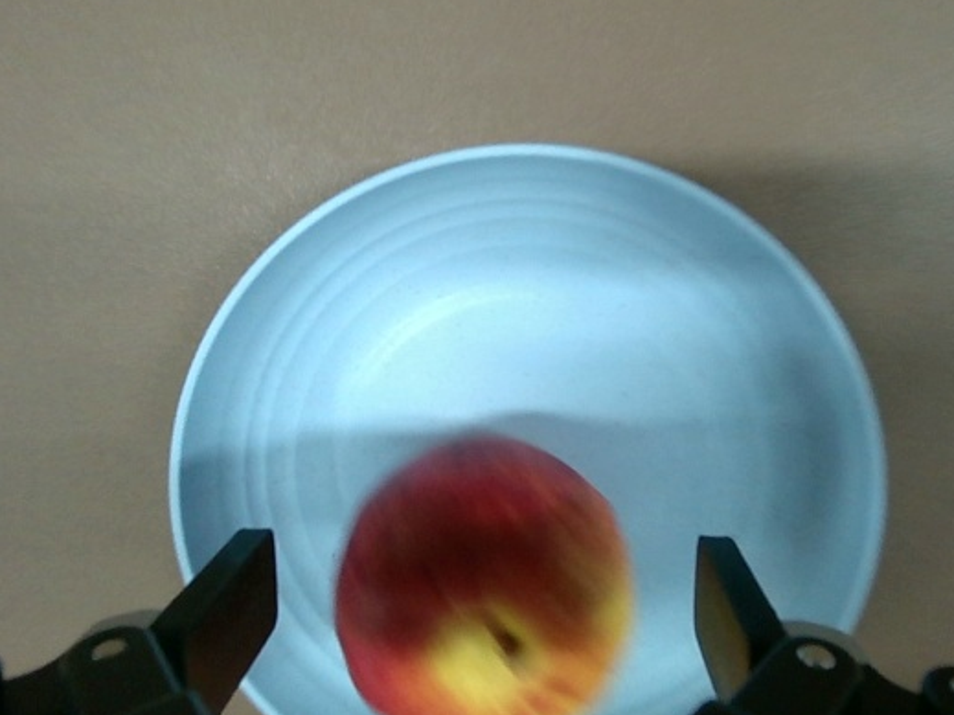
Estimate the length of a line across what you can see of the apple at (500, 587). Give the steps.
Real span ≈ 6.9 cm
Edge pixels: (337, 587), (635, 587)
Apparent span = 635 - 337 = 298 px
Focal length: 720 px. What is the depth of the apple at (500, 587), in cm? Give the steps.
Depth = focal length · real span / apparent span = 720 · 6.9 / 298 = 16.7 cm
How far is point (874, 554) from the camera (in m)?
0.198
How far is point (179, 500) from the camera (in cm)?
19.9
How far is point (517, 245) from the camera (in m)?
0.204
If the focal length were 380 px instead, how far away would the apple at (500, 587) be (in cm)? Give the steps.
Depth = focal length · real span / apparent span = 380 · 6.9 / 298 = 8.8 cm
